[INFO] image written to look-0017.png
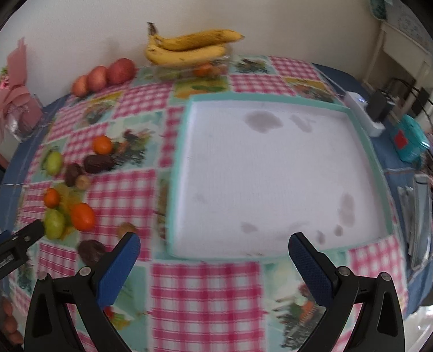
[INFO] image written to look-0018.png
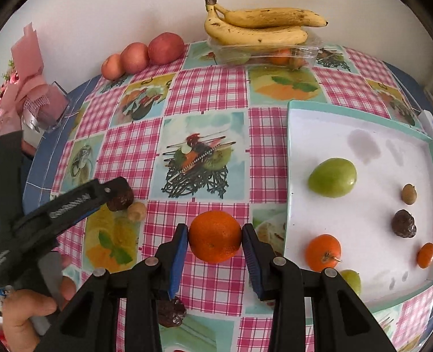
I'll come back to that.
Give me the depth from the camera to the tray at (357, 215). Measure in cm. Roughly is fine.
14
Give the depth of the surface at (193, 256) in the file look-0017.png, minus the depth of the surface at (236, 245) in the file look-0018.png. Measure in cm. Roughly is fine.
7
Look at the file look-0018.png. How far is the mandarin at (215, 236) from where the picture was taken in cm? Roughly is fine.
11
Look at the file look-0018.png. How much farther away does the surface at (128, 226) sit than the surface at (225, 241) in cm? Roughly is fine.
9
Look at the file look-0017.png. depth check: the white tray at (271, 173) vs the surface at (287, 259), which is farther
white tray at (271, 173)
